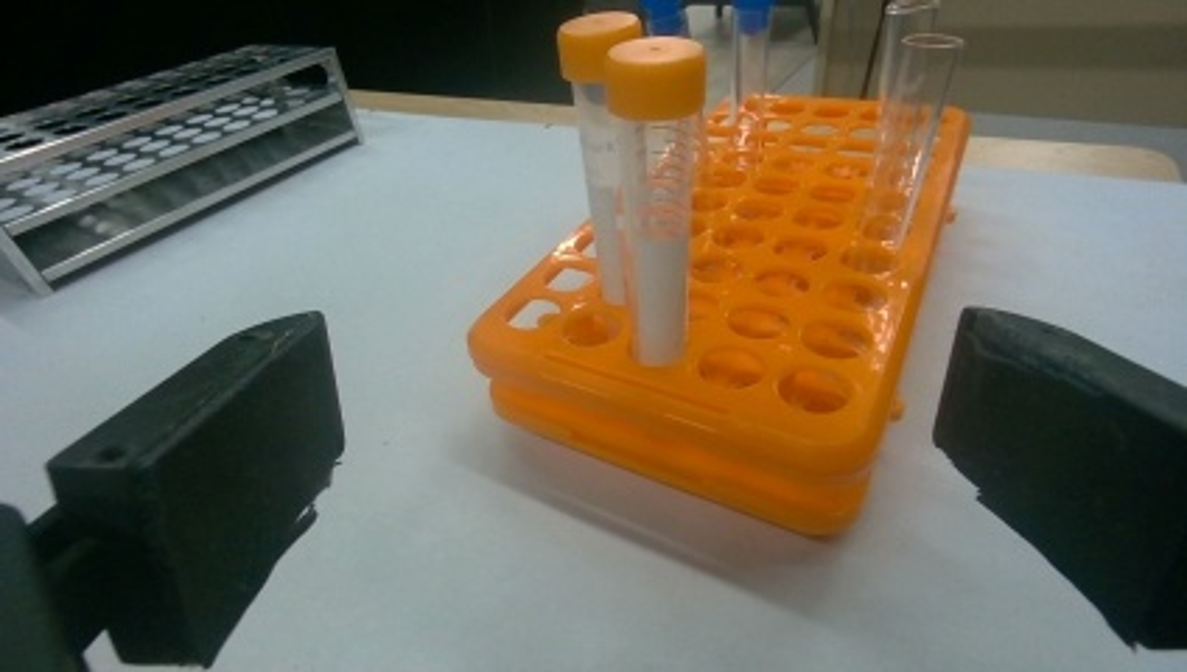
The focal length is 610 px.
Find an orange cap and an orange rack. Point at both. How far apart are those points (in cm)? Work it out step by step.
Orange cap: at (653, 63), depth ≈ 11.8 cm
Orange rack: at (748, 424), depth ≈ 15.3 cm
Gap across the image ≈ 8.0 cm
Depth gap = 15.3 − 11.8 = 3.5 cm
Total distance = √(gap across the image² + depth gap²) = √(8.0² + 3.5²) = 8.7 cm
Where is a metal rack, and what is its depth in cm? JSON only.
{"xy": [130, 155], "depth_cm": 37.4}
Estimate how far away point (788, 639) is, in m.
0.157
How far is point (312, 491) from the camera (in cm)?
7.9
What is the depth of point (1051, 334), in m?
0.073
